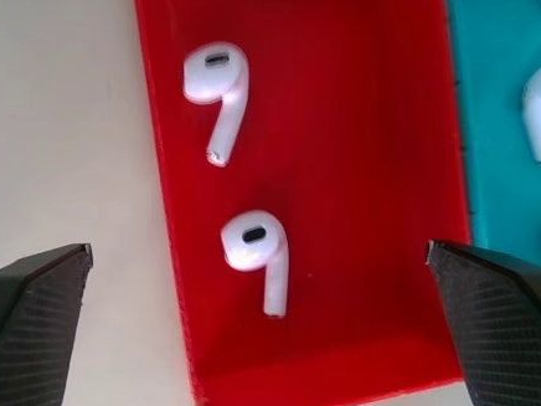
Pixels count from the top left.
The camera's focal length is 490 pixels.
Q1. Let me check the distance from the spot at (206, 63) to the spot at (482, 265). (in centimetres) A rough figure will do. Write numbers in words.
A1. Twelve centimetres.

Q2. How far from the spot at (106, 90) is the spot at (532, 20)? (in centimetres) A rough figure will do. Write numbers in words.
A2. Seventeen centimetres.

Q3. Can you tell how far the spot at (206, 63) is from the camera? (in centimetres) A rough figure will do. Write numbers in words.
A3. Seventeen centimetres.

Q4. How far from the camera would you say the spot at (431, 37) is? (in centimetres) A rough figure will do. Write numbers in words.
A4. Seventeen centimetres.

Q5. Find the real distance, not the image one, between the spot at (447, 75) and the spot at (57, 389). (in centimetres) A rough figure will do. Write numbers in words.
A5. Fifteen centimetres.

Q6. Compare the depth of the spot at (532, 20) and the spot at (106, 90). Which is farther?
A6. The spot at (532, 20).

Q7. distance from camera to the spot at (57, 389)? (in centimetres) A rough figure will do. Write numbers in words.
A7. Eight centimetres.

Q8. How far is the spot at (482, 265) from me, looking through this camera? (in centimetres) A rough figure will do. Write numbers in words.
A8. Nine centimetres.

